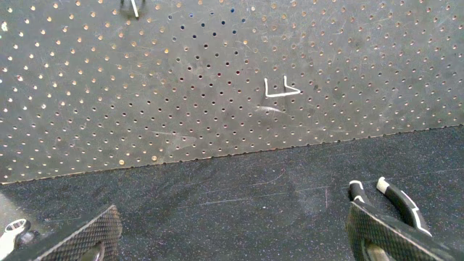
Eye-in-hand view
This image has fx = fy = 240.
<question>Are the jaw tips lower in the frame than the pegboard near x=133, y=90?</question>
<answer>Yes.</answer>
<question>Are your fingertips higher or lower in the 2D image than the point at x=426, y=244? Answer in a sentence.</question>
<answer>In the 2D image, the fingertips appear higher than the point at x=426, y=244.</answer>
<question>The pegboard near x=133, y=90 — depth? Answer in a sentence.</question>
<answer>The pegboard is at a depth of 0.325 metres.</answer>
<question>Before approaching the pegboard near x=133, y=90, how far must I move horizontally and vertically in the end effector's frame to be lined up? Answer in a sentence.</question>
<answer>The alignment correction needed for the pegboard near x=133, y=90 in the gripper's own frame is 0.146 metres to the left and 0.021 metres down.</answer>
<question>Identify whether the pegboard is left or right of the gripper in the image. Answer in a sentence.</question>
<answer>The lateral correction needed for the pegboard is to the left.</answer>
